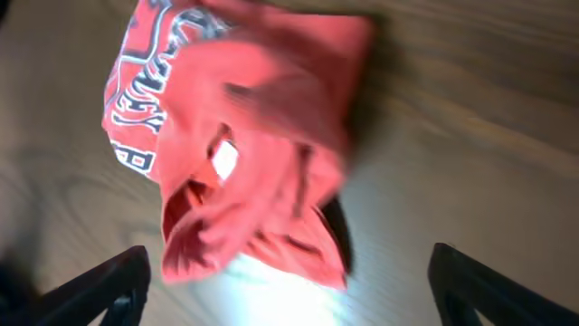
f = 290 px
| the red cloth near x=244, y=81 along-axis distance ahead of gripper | 4 in |
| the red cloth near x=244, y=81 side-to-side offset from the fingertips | 1 in left |
